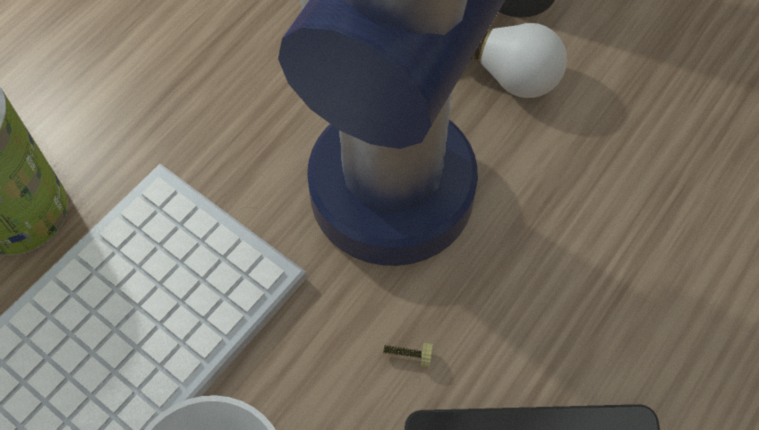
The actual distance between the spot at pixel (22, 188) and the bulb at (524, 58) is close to 332mm.
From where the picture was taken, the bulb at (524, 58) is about 609mm away.
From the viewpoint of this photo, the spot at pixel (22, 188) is 541mm away.
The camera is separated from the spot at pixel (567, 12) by 687mm.
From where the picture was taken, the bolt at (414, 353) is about 551mm away.
